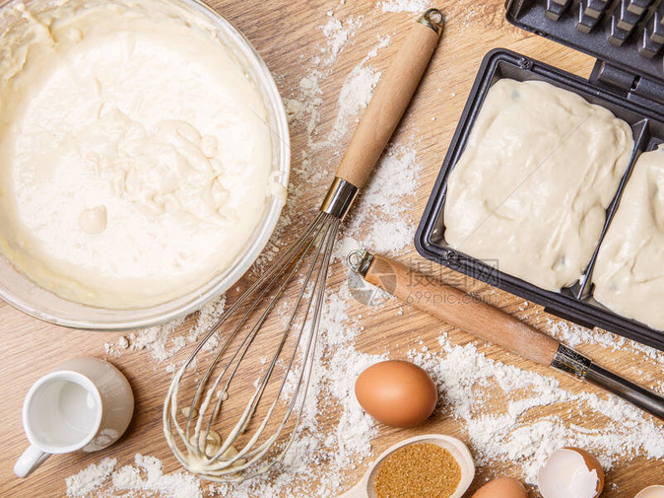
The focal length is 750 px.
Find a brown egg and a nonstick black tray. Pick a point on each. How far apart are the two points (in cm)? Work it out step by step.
Brown egg: pixel (396, 393), depth ≈ 51.0 cm
Nonstick black tray: pixel (645, 141), depth ≈ 50.0 cm
Offset across the image ≈ 23.7 cm
Depth offset = 51.0 - 50.0 = 1.0 cm
Distance = √(offset across the image² + depth offset²) = √(23.7² + 1.0²) = 23.7 cm
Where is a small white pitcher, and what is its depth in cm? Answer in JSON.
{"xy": [75, 410], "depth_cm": 53.6}
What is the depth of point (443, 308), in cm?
52.3
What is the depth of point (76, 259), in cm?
53.0
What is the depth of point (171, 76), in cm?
52.7
